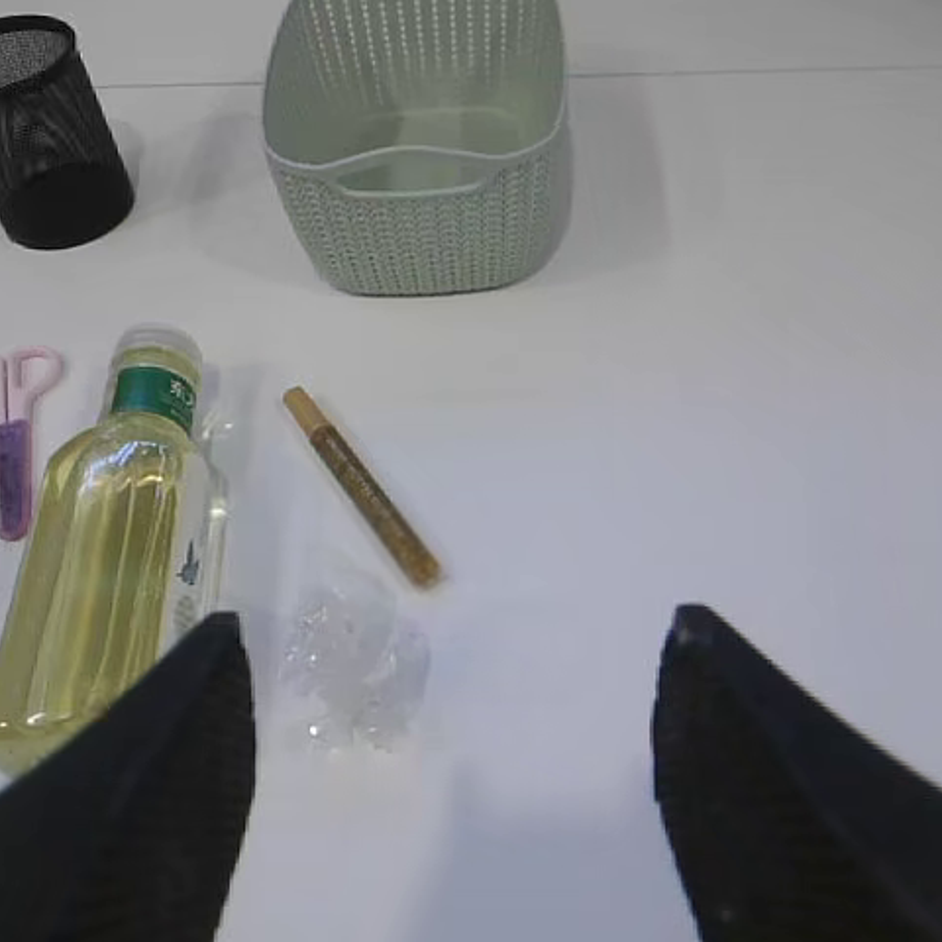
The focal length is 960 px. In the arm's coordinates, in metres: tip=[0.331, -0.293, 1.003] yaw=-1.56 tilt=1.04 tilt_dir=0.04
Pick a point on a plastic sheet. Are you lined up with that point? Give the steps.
Plastic sheet: at (352, 672)
Where the gripper would land if lowered straight down: (479, 933)
Offset right in the image ≈ -0.047 m
Offset up in the image ≈ 0.094 m
Image right, in the arm's axes = (cos(yaw), sin(yaw)) = (cos(-1.56), sin(-1.56)) = (0.011, -1.000)
Image up, in the arm's axes = (-sin(yaw), cos(yaw)) = (1.000, 0.011)
Move = offset right * image right + offset up * image up = -0.047 * (0.011, -1.000) + 0.094 * (1.000, 0.011) = (0.093, 0.048) m
New position = tip + move = (0.331, -0.293) + (0.093, 0.048) = (0.424, -0.245) m
Distance to move = sqrt(0.093^2 + 0.048^2) = 0.105 m
Lined up (within 0.02 m)? 0.105 >= 0.02, so no
